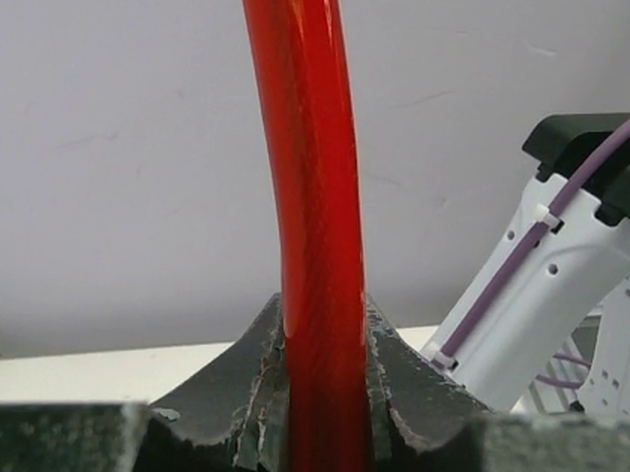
<question>Please report the distance between the lens and point 467,48. In centimeters, please.</question>
<answer>approximately 61.5 centimetres</answer>
<question>Can you tell how far point 369,333 is from the camera? In centimeters, please.</question>
<answer>approximately 11.0 centimetres</answer>
<question>Can you tell how far point 566,270 is from the camera? In centimeters, please.</question>
<answer>approximately 29.7 centimetres</answer>
<question>Judging by depth only, is point 524,255 nearer to the viewer than point 390,424? Reply YES or NO.</question>
<answer>NO</answer>
<question>How far is point 524,255 from point 369,333? In centimeters, please.</question>
<answer>approximately 22.9 centimetres</answer>
<question>Is the separation between point 539,171 and the camera under 10 centimetres? Reply YES or NO.</question>
<answer>NO</answer>
<question>Need depth of point 555,236 from the camera. In centimeters, please.</question>
<answer>approximately 30.4 centimetres</answer>
<question>Point 566,270 is how far from point 555,236? In centimeters, please.</question>
<answer>approximately 1.9 centimetres</answer>
